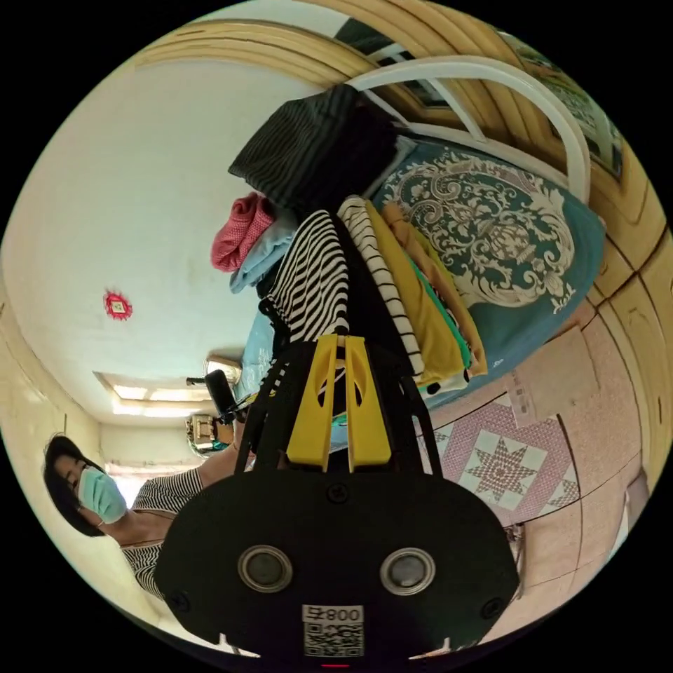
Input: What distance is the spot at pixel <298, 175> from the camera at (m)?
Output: It's roughly 0.378 meters from the lens.
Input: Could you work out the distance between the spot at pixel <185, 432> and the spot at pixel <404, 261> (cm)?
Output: Just about 436.7 centimeters.
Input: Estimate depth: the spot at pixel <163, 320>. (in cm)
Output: 114.2 centimeters or so.
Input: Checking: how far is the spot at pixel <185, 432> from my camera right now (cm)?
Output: Approximately 281.1 centimeters.
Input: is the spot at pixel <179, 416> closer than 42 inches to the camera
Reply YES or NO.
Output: NO.
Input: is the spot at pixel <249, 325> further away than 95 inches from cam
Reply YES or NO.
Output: NO.
